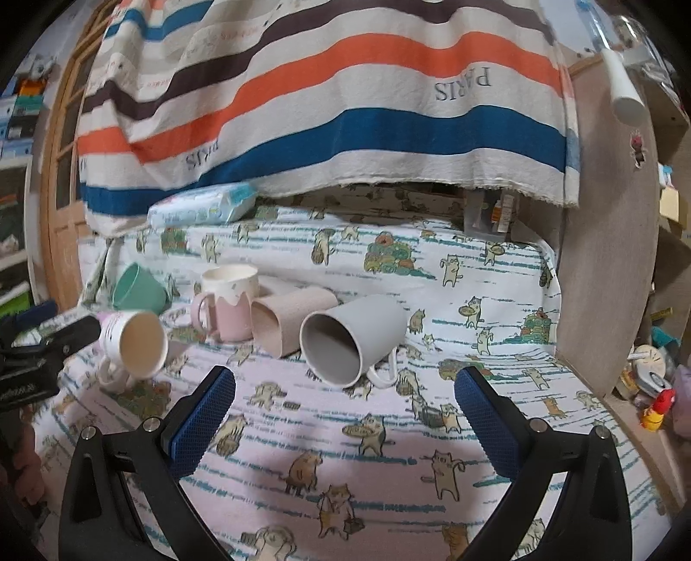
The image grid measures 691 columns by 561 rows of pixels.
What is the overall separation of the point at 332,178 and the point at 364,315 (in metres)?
0.219

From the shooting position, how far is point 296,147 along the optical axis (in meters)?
0.392

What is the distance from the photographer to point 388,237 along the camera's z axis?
1.253ft

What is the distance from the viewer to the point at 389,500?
142 millimetres

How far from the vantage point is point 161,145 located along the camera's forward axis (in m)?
0.398

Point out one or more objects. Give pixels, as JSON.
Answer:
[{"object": "grey mug", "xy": [346, 341]}, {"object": "wooden panel", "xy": [605, 259]}]

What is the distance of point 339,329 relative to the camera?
1.096ft

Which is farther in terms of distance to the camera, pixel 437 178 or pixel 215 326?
pixel 437 178

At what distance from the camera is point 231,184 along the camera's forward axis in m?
0.454

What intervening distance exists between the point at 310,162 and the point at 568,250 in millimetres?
460

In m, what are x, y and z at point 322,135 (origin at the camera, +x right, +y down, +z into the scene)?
(-0.037, -0.248, 0.367)

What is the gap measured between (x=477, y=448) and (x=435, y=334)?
24.0cm

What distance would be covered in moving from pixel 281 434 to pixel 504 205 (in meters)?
0.412

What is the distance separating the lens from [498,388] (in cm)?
26.6

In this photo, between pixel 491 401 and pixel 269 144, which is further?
pixel 269 144

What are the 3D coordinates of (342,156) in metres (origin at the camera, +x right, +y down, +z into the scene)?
(-0.005, -0.187, 0.335)

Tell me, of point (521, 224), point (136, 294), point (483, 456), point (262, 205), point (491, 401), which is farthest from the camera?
point (262, 205)

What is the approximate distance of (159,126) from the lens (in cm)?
36.5
